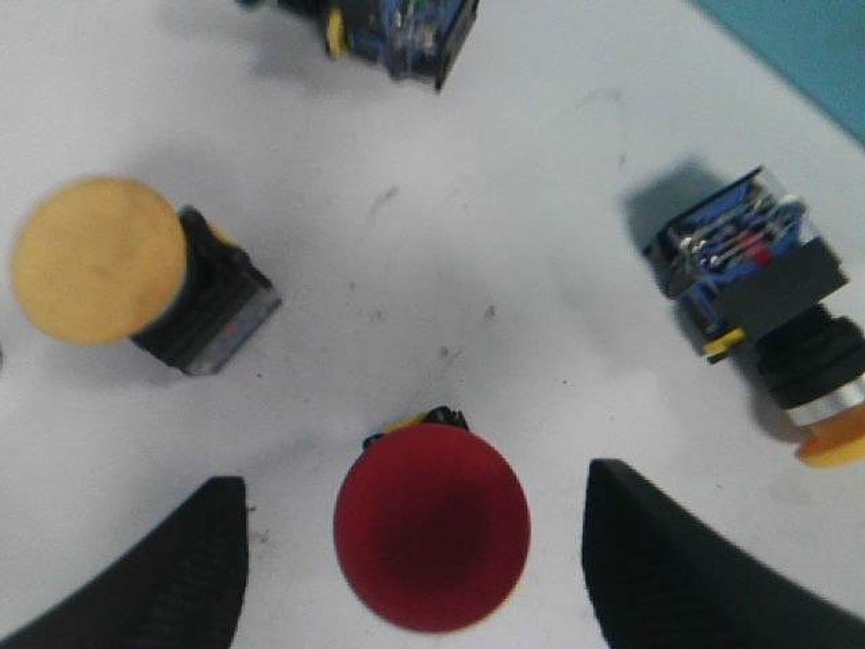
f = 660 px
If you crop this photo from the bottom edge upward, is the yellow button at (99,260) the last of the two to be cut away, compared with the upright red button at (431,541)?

yes

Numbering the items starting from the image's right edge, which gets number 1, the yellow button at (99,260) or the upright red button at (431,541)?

the upright red button

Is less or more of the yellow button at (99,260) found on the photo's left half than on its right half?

more

